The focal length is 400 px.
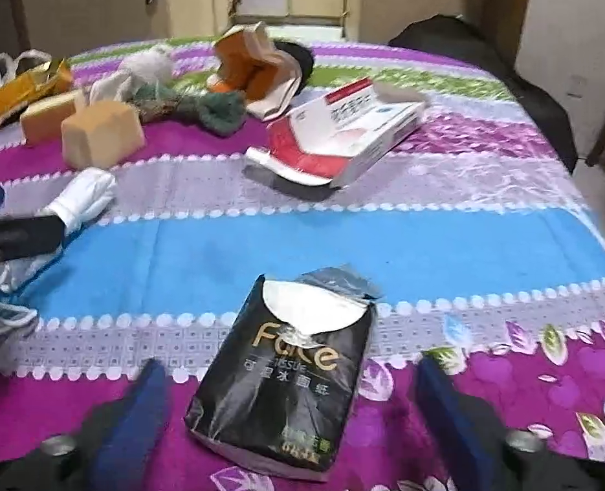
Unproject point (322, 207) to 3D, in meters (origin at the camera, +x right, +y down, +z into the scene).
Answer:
(0.010, -0.019, 0.198)

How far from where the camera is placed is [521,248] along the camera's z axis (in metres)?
0.180

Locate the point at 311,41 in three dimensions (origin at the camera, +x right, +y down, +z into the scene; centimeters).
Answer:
(1.2, -25.4, 45.0)

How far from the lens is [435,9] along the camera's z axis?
132.7cm

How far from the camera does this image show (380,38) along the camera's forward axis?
1457 millimetres

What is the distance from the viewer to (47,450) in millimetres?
63

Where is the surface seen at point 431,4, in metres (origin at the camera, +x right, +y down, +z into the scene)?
(0.519, -0.964, 1.317)

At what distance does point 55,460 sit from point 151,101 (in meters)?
0.254

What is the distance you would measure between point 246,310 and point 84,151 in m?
0.164

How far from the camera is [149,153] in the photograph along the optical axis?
9.31 inches

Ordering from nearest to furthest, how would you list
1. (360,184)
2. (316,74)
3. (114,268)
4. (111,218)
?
(114,268) → (111,218) → (360,184) → (316,74)

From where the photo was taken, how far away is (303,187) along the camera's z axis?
0.210 m

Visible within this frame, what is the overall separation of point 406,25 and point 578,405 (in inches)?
64.17

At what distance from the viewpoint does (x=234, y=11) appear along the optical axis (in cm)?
265.3

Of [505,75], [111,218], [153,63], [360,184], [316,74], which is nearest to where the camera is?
[111,218]

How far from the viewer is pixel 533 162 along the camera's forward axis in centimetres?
24.7

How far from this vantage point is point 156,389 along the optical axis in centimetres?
9.9

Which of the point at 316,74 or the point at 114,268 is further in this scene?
the point at 316,74

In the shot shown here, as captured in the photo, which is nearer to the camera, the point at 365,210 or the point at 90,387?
the point at 90,387

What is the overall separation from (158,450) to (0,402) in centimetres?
7.0

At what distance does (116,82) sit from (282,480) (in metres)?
0.295

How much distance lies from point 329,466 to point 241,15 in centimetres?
319.5

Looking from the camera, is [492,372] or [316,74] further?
[316,74]
